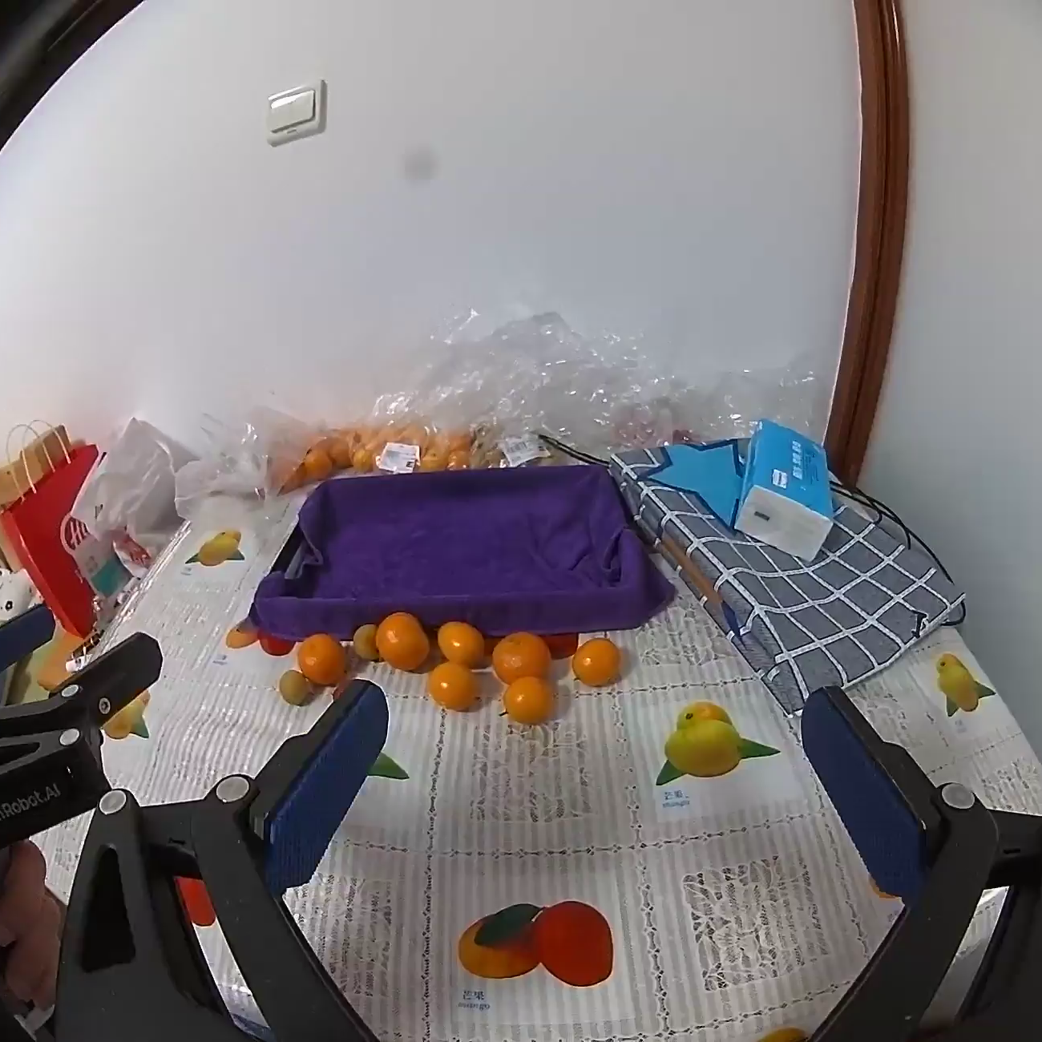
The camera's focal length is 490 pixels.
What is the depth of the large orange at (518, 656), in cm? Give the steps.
Real size ≈ 4.1 cm
Edge pixels: (492, 662), (548, 650)
Size in pixels = √((548 − 492)² + (662 − 650)²) = 57 px
Depth = focal length × real size / size in pixels = 490 × 4.1 / 57 = 35.2 cm
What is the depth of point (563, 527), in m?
0.498
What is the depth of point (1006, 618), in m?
0.433
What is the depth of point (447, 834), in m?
0.251
